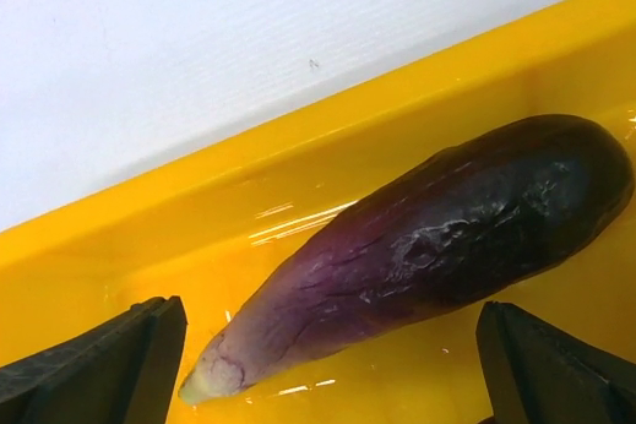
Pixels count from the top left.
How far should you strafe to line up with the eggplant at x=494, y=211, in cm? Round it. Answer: Right: 4 cm.
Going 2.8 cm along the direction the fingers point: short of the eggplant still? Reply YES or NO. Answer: NO.
